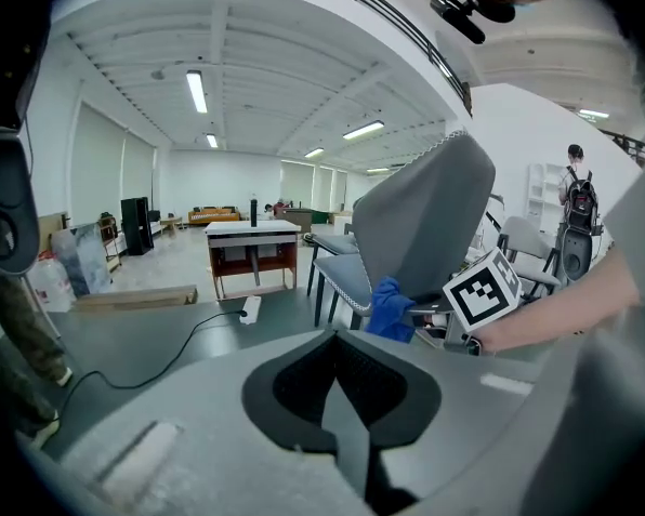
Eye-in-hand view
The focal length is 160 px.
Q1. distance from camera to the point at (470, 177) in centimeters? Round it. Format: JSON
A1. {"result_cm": 23}

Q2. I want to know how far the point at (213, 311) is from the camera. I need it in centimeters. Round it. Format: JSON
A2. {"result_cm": 91}

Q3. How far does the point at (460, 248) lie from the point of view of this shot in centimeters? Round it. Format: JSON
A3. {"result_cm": 36}

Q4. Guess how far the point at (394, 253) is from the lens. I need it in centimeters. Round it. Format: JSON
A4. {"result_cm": 28}

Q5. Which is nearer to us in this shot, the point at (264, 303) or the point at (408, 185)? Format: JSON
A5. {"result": "point at (408, 185)"}

